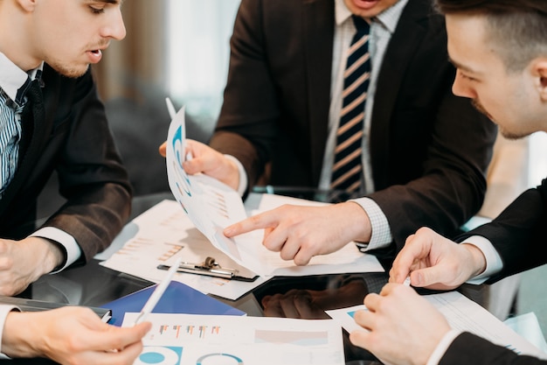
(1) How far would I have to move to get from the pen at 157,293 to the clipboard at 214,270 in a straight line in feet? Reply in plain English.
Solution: The segment joining the pen at 157,293 and the clipboard at 214,270 has a length of 1.0 feet.
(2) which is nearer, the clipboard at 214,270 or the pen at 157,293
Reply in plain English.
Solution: In the comparison between the clipboard at 214,270 and the pen at 157,293, the closer to the camera is the pen.
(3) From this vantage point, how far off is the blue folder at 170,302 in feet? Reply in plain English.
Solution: Seen from the camera, the blue folder at 170,302 lies at a depth of 5.1 feet.
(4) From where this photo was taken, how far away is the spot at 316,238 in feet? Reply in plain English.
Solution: From the lens, the spot at 316,238 is about 5.5 feet away.
